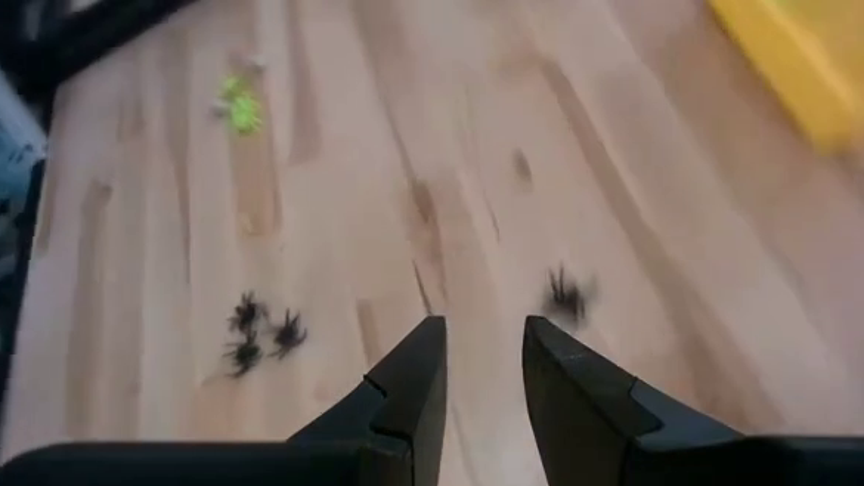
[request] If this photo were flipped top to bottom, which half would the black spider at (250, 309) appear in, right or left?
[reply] Left
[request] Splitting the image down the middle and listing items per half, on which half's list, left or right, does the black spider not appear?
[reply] Right
